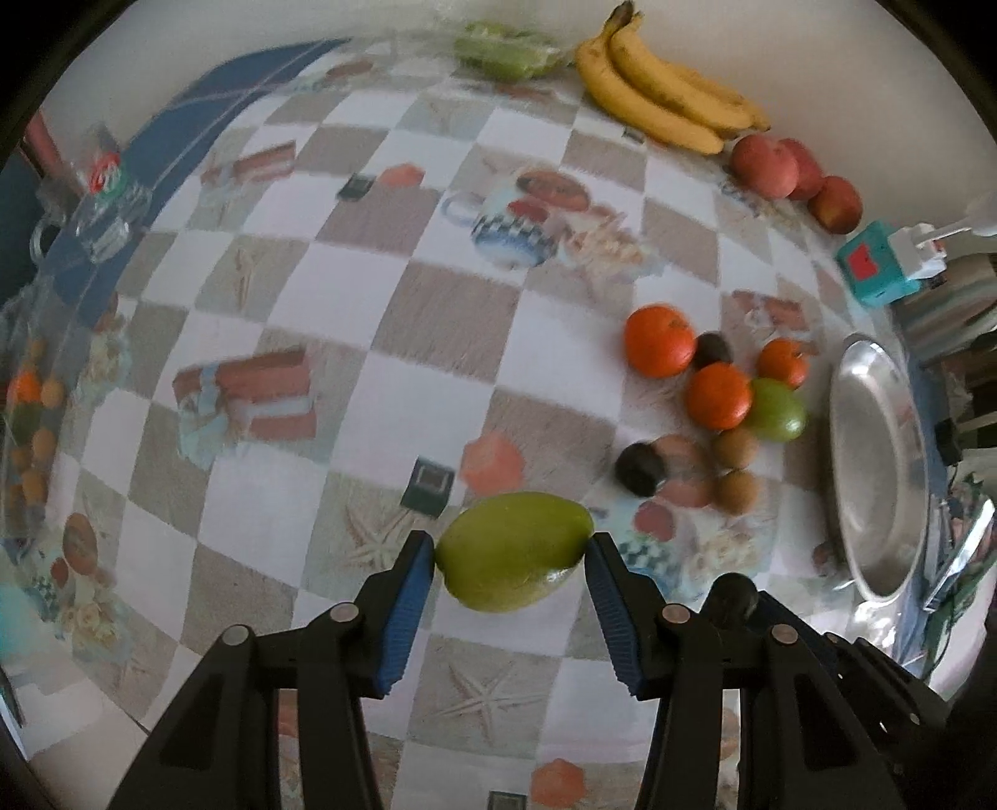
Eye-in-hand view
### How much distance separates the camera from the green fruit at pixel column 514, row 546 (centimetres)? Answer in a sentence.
The distance between the camera and the green fruit at pixel column 514, row 546 comes out to 11.5 cm.

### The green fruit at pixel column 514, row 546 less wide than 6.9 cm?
yes

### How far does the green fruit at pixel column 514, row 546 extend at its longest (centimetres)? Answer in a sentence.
The longest side of the green fruit at pixel column 514, row 546 is approximately 5.3 cm.

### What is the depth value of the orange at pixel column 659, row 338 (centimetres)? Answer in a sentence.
The depth at the orange at pixel column 659, row 338 is 18.0 cm.

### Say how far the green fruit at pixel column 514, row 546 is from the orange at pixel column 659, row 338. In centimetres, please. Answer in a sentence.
The segment joining the green fruit at pixel column 514, row 546 and the orange at pixel column 659, row 338 has a length of 13.1 cm.

